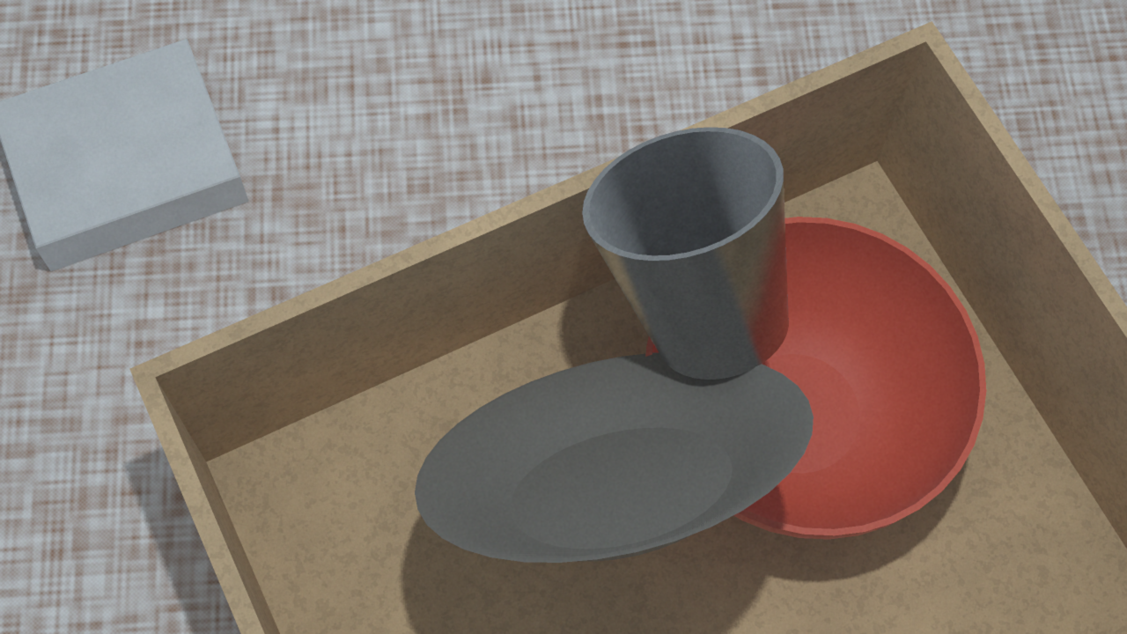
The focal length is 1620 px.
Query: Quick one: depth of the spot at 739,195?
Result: About 0.726 meters.
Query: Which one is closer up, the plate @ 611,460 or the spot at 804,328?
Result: The plate @ 611,460.
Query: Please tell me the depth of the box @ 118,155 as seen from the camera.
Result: About 0.831 meters.
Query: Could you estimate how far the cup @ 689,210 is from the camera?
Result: About 0.739 meters.
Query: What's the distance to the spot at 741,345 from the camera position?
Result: About 0.705 meters.
